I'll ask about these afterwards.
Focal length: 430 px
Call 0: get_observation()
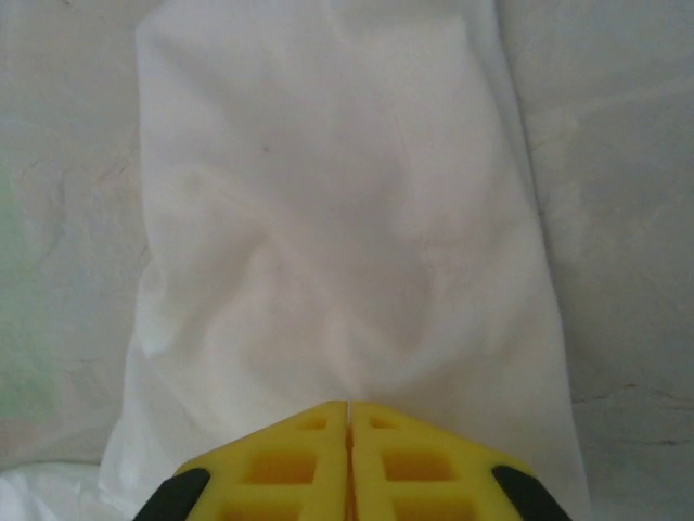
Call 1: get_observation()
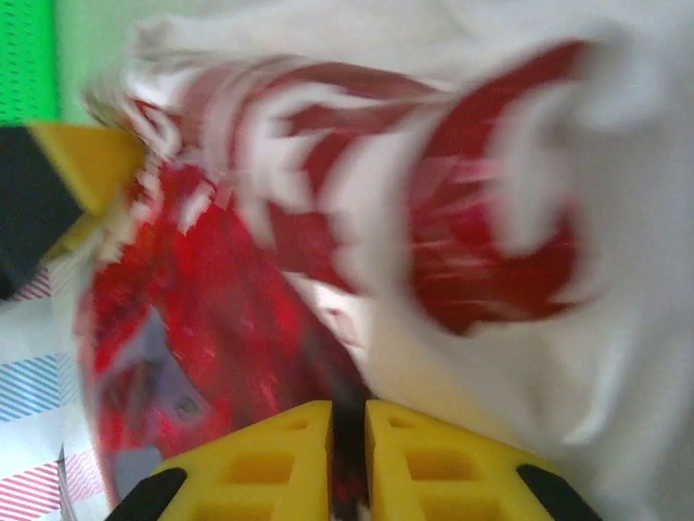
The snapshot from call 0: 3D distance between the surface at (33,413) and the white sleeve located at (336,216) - 24.5 centimeters.
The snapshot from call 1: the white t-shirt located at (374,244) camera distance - 7.4 centimeters.
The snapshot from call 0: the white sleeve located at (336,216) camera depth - 9.9 centimeters.
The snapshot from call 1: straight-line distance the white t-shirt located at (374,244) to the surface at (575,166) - 3.4 centimeters.
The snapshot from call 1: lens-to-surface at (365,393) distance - 8.5 centimeters.
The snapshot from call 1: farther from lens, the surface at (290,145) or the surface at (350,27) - The surface at (350,27).
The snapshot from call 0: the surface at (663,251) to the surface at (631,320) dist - 1.3 centimeters.
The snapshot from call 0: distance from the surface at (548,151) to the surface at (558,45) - 1.8 centimeters.
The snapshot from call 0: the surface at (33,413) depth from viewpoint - 24.0 centimeters.
